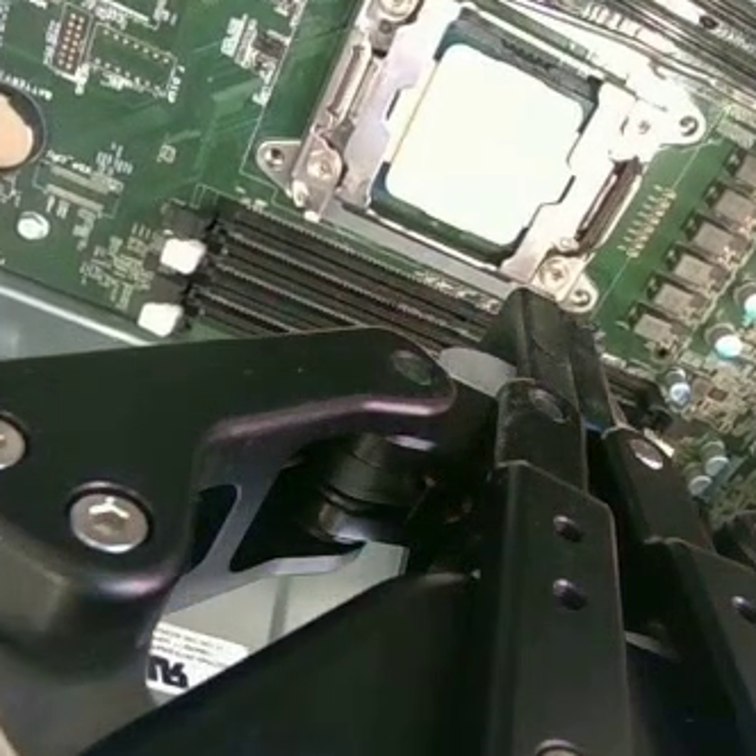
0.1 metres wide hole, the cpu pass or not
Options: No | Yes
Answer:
Yes
